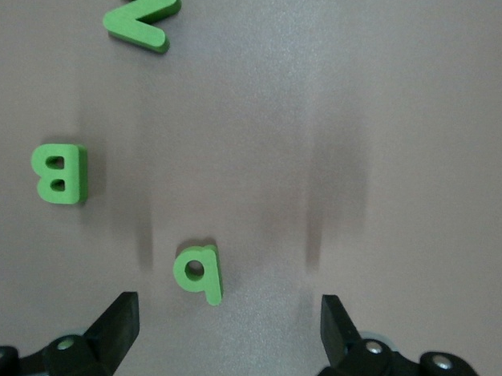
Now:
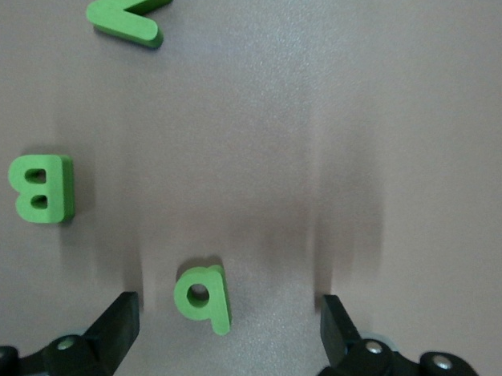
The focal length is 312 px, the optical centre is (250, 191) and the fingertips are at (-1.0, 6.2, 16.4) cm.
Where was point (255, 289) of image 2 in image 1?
[244, 266]
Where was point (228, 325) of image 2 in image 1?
[220, 298]
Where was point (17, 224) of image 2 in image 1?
[37, 204]
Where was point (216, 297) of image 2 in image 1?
[210, 272]
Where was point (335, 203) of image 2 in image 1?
[323, 192]
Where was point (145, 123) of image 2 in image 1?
[152, 118]
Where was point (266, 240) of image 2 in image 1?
[256, 224]
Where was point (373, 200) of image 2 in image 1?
[359, 188]
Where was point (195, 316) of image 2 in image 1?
[191, 288]
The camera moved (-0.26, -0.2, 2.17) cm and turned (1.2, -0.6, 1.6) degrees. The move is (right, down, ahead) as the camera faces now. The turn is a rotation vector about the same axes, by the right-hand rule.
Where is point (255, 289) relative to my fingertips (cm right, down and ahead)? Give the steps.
Match in image 1: (244, 266)
Lens distortion: small
Corrected for the turn = (244, 266) rotated by (-1.2, 0.6, -1.6) degrees = (249, 273)
Parallax in y = 273 - 289 = -16 px
Pixels from centre = 273 - 191 = 82 px
Depth = (focal length · move down - pixels from centre · move ahead) / parallax = (312 · (-0.2) - 82 · 2.17) / (-16) = (-62.4 - 177.94) / (-16) = -240.34 / (-16) = 15.0 cm
Right of the camera = (x - centre x) · depth / focal length = (255 - 250) · 15.0 / 312 = 0.2 cm
Down from the camera = (y - centre y) · depth / focal length = (289 - 191) · 15.0 / 312 = 4.7 cm
From the fingertips = (right, down, depth) - fingertips = (0.2, 4.7, 15.0) - (-1.0, 6.2, 16.4) = (1.2, -1.5, -1.4) cm
Between the fingers? maybe
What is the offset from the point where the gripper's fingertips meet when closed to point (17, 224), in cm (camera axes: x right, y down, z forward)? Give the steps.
Match in image 1: (37, 204)
Lens distortion: small
Corrected for the turn = (37, 204) rotated by (-1.2, 0.6, -1.6) degrees = (42, 216)
Parallax in x = 42 - 17 = 25 px
Pixels from centre = 42 - 250 = -208 px
Depth = (focal length · move right - pixels from centre · move ahead) / parallax = (312 · (-0.26) - (-208) · 2.17) / 25 = (-81.12 - (-451.36)) / 25 = 370.24 / 25 = 14.8 cm
Right of the camera ≈ -11.2 cm
Down from the camera ≈ 1.6 cm
From the fingertips = (right, down, depth) - fingertips = (-11.2, 1.6, 14.8) - (-1.0, 6.2, 16.4) = (-10.2, -4.6, -1.6) cm
Between the fingers? no
